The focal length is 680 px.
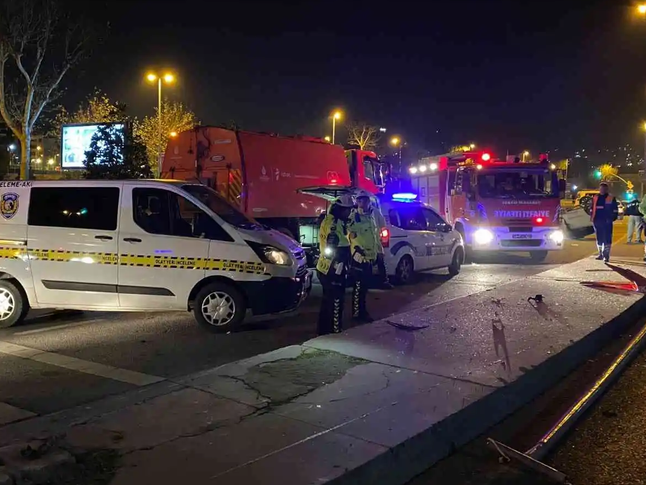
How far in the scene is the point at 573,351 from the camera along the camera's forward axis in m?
7.43

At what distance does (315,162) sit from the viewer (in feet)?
54.7

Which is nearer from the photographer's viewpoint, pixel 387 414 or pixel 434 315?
pixel 387 414

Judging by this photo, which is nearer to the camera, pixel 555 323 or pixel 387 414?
pixel 387 414

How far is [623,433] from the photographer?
214 inches

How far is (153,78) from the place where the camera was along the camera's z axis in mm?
30383

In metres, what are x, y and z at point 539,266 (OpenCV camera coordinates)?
(5.42, 0.59, 17.45)

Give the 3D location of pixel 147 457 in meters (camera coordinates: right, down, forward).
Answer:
(-1.11, 1.35, 4.25)

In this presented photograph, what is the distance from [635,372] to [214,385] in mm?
4354

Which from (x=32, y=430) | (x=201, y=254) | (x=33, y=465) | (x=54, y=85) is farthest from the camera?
(x=54, y=85)

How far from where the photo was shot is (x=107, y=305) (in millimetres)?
8685

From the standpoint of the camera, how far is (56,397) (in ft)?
19.5

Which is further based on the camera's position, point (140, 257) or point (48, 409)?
point (140, 257)

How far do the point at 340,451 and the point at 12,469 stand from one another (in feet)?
6.49

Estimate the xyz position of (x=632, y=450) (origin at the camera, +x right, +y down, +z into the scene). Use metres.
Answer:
(2.23, 1.50, 5.10)

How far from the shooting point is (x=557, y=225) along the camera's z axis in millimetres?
17870

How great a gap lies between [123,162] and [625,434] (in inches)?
865

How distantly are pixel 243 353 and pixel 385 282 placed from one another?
17.3 feet

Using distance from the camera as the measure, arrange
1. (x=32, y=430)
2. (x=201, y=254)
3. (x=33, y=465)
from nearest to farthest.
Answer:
(x=33, y=465)
(x=32, y=430)
(x=201, y=254)

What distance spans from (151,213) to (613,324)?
606 cm

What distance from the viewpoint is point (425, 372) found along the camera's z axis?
20.7 ft

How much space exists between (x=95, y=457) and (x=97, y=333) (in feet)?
15.5

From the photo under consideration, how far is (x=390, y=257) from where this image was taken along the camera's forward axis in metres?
13.1
